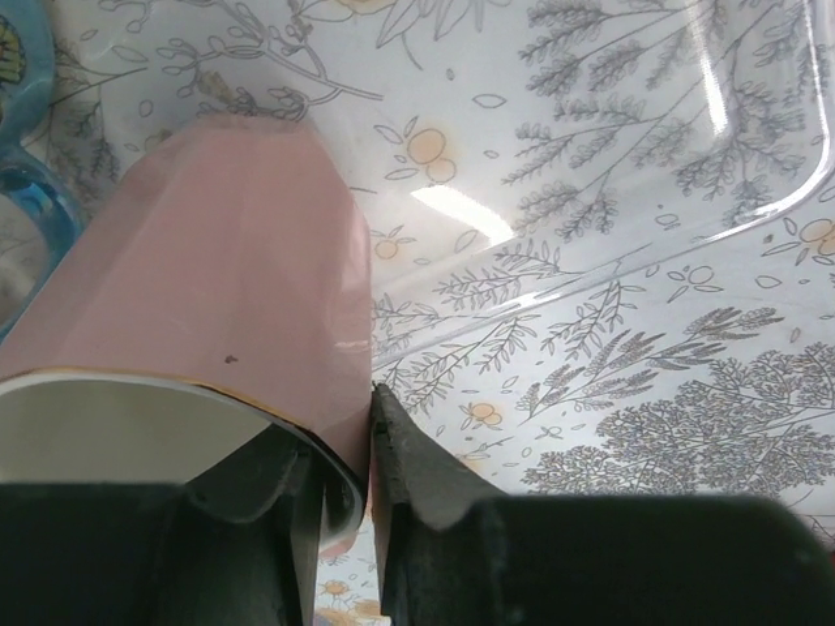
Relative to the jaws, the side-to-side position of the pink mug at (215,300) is 24 millimetres to the left.
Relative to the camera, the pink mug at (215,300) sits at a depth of 106 millimetres.
